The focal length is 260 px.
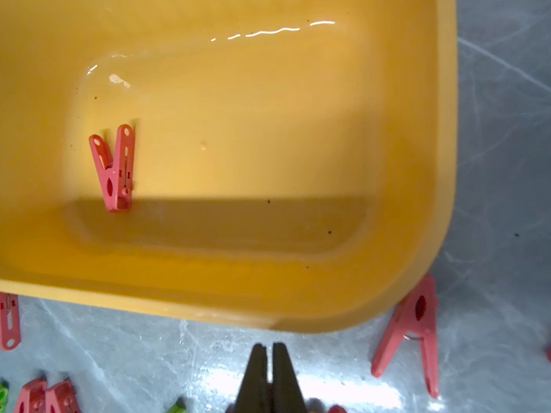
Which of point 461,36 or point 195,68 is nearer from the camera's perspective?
point 461,36

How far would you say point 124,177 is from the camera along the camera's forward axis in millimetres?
173

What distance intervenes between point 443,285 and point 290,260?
0.265ft

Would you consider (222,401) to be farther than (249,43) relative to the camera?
No

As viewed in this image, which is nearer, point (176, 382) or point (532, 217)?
point (532, 217)

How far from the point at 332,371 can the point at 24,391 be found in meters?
0.22

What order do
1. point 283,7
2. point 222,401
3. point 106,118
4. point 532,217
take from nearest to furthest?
point 222,401 < point 532,217 < point 283,7 < point 106,118

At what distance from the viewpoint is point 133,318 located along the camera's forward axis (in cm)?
17.7

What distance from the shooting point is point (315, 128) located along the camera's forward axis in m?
0.16

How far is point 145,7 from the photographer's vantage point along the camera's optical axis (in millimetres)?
158

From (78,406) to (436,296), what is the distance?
0.25 metres

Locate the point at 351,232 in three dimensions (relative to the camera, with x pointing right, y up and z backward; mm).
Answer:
(42, -13, -149)

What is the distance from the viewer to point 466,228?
14.2cm

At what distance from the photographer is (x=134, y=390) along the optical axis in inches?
6.82

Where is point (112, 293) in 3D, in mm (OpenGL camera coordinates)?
(-71, -36, -109)

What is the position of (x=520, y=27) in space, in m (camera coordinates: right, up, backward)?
(0.127, 0.087, -0.144)

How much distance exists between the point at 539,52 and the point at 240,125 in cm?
16.0

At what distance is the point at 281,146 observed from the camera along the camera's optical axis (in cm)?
16.0

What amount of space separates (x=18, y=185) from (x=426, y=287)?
0.797 feet

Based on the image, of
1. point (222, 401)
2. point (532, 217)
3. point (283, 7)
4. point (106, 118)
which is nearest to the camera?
point (222, 401)

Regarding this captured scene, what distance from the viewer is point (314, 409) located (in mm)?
150

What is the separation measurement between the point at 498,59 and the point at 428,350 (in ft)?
0.48

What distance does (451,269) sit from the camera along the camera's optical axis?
0.467 ft
